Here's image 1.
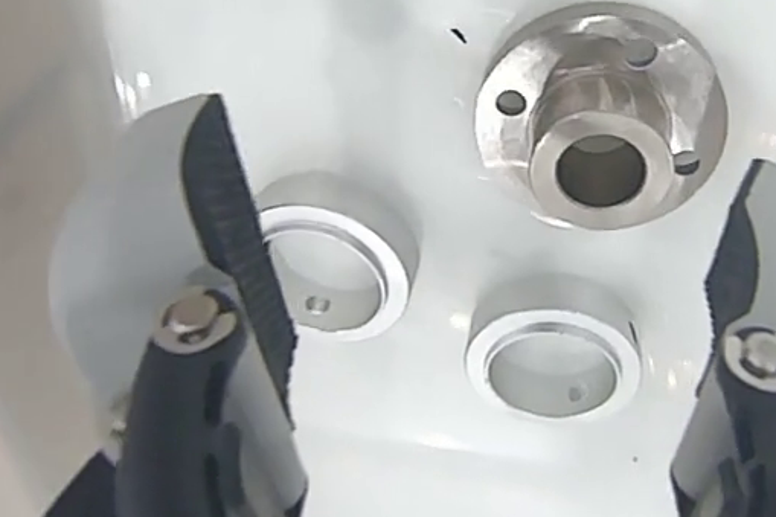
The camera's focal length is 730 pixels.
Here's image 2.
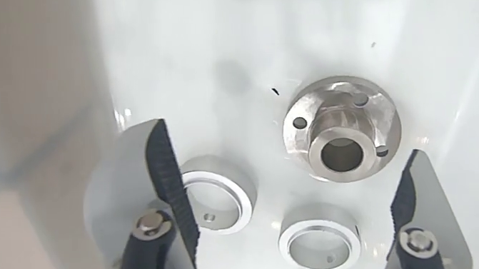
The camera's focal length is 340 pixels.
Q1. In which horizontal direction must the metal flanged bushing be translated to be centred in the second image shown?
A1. Left

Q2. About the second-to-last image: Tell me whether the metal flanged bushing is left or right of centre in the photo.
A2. Right

